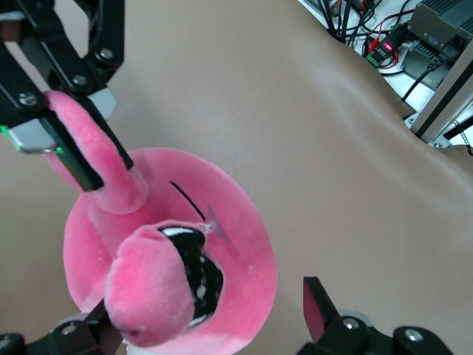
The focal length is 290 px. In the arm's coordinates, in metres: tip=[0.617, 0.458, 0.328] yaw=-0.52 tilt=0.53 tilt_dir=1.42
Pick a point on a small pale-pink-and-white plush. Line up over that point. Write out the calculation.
Small pale-pink-and-white plush: at (120, 260)
Spot straight below the gripper: (219, 282)
Gap right in the image ~ -0.032 m
Gap up in the image ~ 0.009 m
Image right, in the arm's axes = (cos(yaw), sin(yaw)) = (cos(-0.52), sin(-0.52)) = (0.868, -0.497)
Image up, in the arm's axes = (-sin(yaw), cos(yaw)) = (0.497, 0.868)
Move = gap right * image right + gap up * image up = -0.032 * (0.868, -0.497) + 0.009 * (0.497, 0.868) = (-0.023, 0.024) m
New position = tip + move = (0.617, 0.458) + (-0.023, 0.024) = (0.594, 0.482) m
Distance to move = sqrt((-0.023)**2 + 0.024**2) = 0.033 m
Lined up before the move (within 0.02 m)? 0.033 >= 0.02, so no
